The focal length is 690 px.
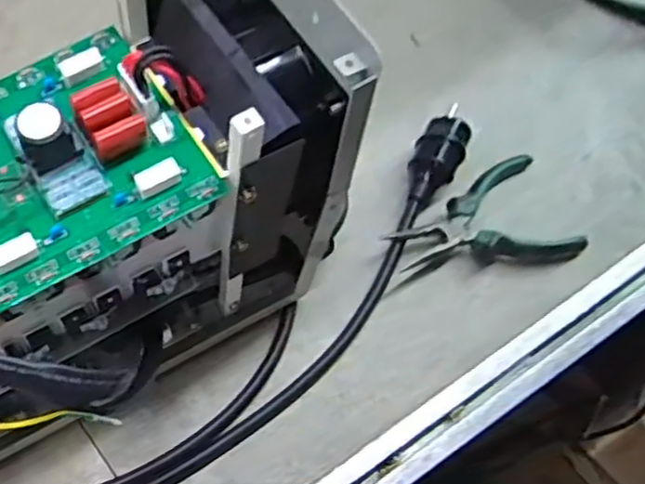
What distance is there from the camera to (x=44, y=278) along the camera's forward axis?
1.043 feet

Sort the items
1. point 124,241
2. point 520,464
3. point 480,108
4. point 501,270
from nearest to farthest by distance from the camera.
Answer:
point 124,241, point 501,270, point 480,108, point 520,464

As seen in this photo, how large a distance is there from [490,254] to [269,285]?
17.2 centimetres

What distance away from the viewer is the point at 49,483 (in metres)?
0.443

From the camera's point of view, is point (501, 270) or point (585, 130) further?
point (585, 130)

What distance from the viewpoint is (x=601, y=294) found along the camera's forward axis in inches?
23.68

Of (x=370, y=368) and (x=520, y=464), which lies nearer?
(x=370, y=368)

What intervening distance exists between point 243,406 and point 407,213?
20.4 centimetres

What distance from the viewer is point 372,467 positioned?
48.7cm

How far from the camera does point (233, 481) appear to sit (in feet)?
1.531

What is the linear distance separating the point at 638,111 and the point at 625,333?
20.5cm

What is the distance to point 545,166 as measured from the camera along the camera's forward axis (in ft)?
2.159

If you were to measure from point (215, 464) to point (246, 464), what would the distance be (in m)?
0.023

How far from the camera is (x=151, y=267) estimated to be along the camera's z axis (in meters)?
0.396

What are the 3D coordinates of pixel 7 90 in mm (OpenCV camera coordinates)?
(-170, -83, 364)

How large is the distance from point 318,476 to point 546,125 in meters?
0.367

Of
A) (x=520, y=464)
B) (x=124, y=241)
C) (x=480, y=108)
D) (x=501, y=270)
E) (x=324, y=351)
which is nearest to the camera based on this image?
(x=124, y=241)

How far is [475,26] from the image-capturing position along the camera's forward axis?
2.329 ft

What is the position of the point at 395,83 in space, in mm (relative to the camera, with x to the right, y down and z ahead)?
(58, -138, 689)

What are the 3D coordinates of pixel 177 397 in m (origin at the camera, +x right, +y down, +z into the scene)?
(-0.106, 0.114, 0.489)

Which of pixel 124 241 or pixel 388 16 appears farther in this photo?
pixel 388 16

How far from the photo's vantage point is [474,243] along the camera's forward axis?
57.7 centimetres

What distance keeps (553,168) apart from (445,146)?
4.43 inches
